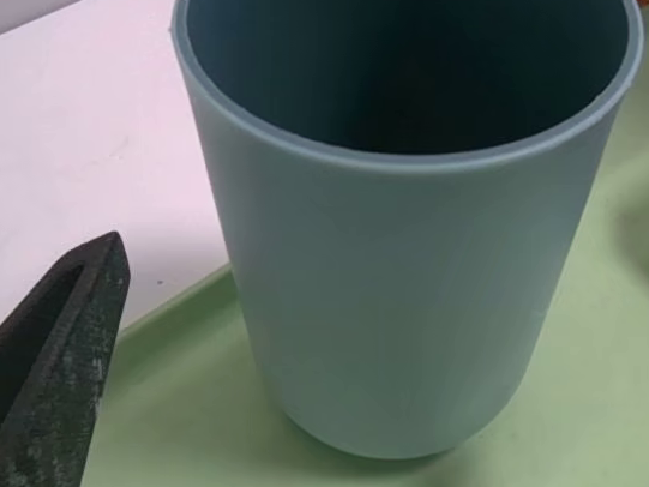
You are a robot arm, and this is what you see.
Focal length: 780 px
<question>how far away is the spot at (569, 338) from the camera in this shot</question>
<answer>I'd estimate 204 mm.</answer>
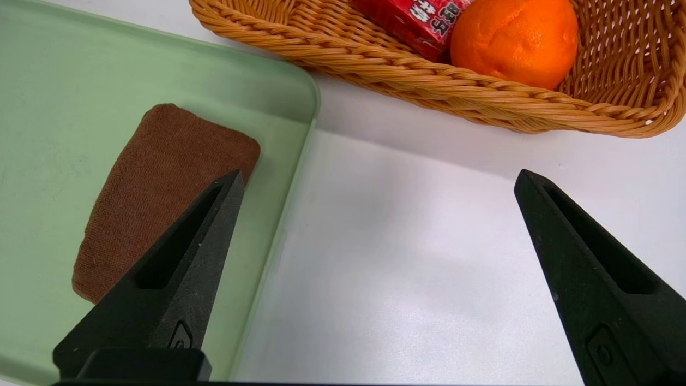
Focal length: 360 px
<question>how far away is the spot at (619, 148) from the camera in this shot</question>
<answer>I'd estimate 280 mm.</answer>
